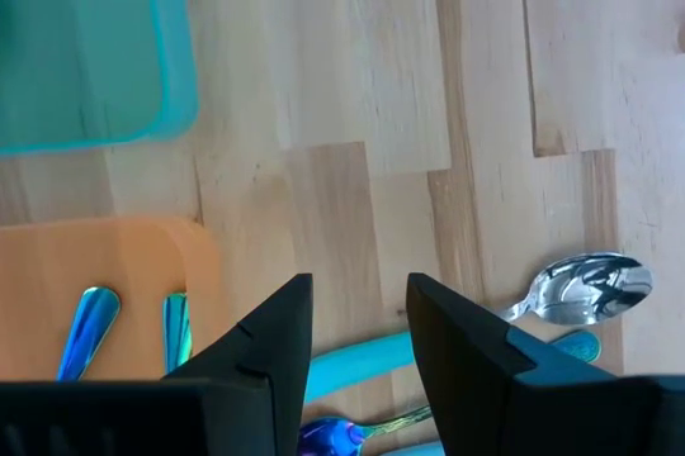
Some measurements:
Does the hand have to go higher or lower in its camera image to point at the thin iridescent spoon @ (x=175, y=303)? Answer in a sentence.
Nudge it down.
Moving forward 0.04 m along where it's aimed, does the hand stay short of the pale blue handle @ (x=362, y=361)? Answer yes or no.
Yes
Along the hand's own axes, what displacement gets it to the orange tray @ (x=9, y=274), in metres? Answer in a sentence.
Shift 0.181 m to the left, 0.044 m down and 0.097 m forward.
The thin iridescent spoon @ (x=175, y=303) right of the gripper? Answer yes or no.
No
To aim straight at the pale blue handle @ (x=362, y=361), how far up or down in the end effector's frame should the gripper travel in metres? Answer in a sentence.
It's 0.087 m down.
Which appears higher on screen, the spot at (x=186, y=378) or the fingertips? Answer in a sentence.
In the image, the fingertips appear higher than the spot at (x=186, y=378).
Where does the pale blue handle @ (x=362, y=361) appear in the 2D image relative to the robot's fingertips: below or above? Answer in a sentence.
In the 2D image, the pale blue handle @ (x=362, y=361) is below the robot's fingertips.
